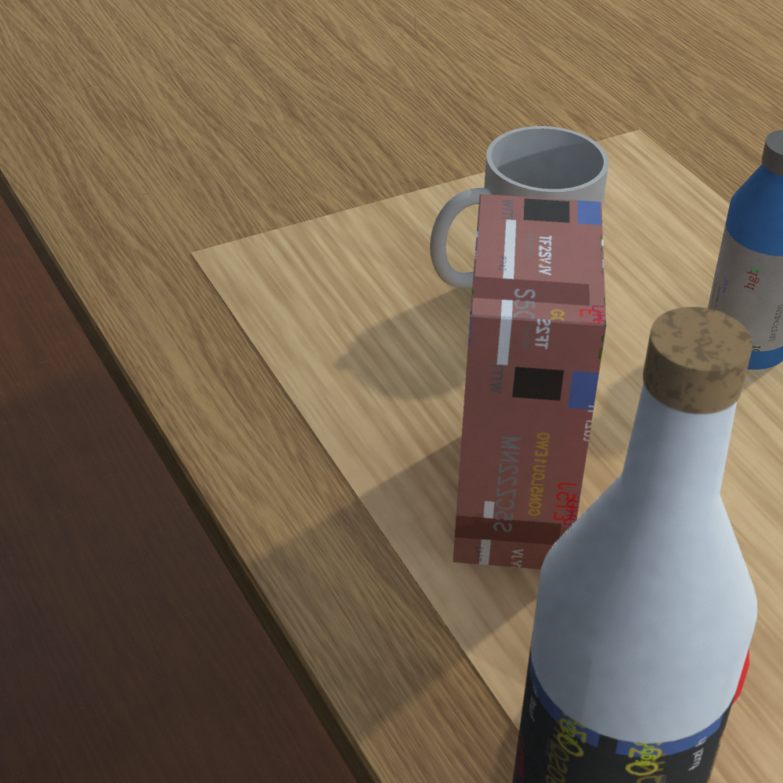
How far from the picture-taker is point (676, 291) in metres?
0.930

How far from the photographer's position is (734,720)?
2.220 ft

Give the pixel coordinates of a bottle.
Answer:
(648, 586)

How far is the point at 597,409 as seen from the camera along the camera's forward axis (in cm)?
84.2

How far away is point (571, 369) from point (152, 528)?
127.4cm

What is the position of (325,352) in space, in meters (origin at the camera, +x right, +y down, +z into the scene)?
(-0.041, -0.024, 0.877)

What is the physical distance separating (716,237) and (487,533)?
352 millimetres

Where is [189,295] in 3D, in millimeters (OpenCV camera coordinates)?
(-132, -63, 920)

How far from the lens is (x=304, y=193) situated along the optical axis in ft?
3.320

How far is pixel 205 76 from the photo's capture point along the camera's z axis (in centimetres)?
113.6

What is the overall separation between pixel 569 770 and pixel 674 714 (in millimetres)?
55

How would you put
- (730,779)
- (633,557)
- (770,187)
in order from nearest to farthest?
(633,557)
(730,779)
(770,187)

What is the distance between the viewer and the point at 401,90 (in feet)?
3.690

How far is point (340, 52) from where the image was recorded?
1.169 meters

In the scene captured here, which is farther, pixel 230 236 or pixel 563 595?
pixel 230 236

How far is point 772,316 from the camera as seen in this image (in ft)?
2.770

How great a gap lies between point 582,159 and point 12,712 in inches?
42.03

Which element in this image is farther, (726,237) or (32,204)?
(32,204)
